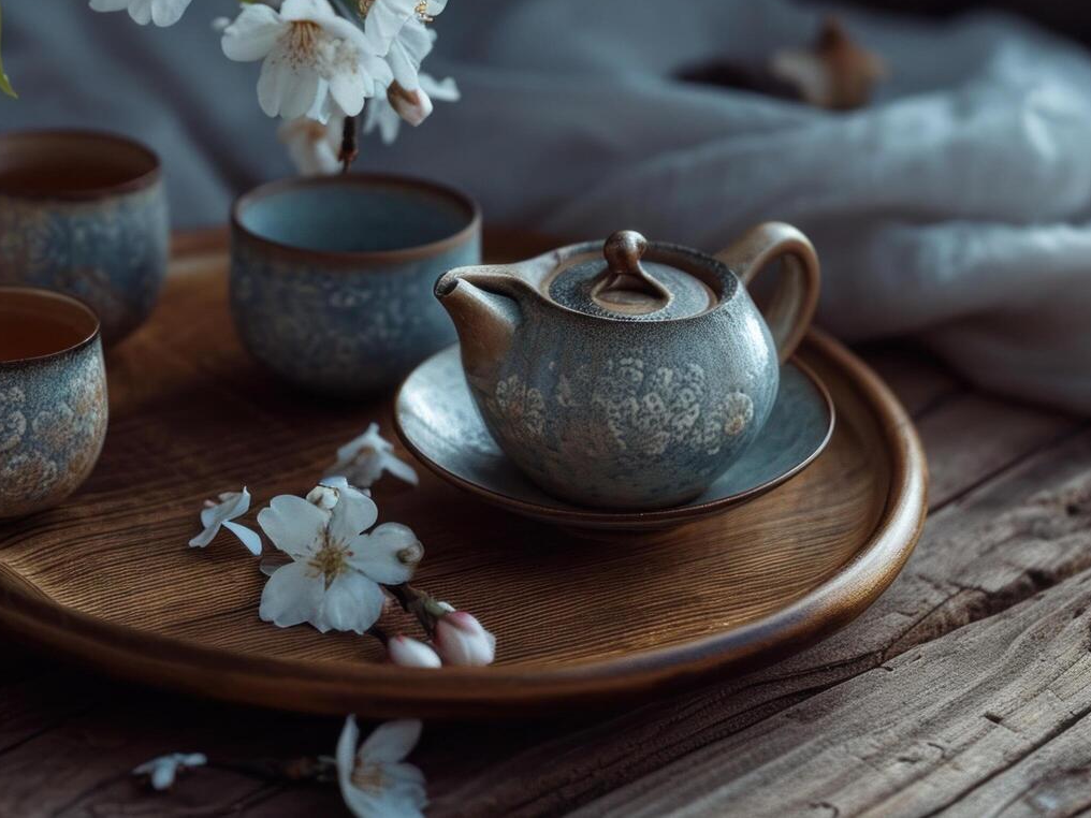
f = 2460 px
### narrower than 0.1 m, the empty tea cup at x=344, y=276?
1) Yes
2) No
1) Yes

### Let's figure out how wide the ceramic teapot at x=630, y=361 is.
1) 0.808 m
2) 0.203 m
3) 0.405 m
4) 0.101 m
4) 0.101 m

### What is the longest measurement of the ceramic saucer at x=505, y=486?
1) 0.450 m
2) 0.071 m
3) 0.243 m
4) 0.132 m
4) 0.132 m

